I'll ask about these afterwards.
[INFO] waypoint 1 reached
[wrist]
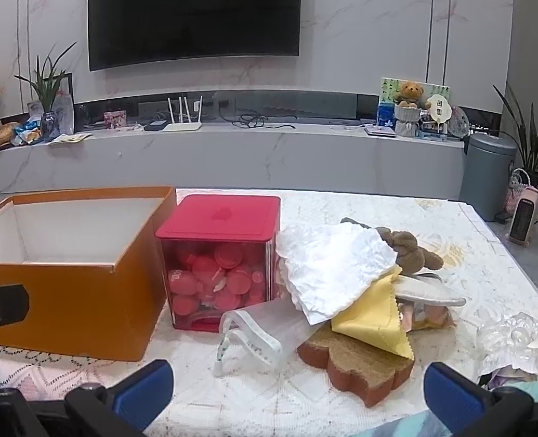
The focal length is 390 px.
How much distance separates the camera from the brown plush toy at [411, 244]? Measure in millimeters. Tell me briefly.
Somewhere near 432 millimetres.
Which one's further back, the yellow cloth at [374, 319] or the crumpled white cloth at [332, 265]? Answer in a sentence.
The crumpled white cloth is further away.
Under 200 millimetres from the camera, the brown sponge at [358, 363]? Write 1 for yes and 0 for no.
0
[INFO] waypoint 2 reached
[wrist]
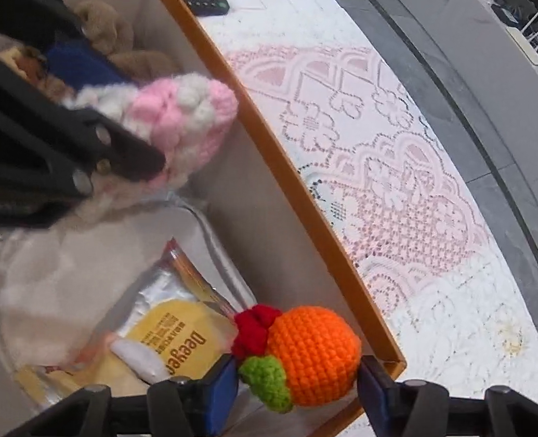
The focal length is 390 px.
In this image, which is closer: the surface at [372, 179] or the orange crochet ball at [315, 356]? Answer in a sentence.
The closer one is the orange crochet ball at [315, 356].
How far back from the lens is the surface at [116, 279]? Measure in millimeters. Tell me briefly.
203 millimetres or so.
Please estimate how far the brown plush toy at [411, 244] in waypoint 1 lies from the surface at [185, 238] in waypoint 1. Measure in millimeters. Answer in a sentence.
It's about 253 millimetres.
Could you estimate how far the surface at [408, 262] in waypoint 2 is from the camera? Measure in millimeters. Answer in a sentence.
That's 353 millimetres.
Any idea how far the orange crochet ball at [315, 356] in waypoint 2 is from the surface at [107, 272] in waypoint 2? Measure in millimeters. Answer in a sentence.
It comes to 131 millimetres.
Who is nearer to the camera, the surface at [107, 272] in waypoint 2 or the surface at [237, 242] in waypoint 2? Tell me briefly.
the surface at [107, 272] in waypoint 2
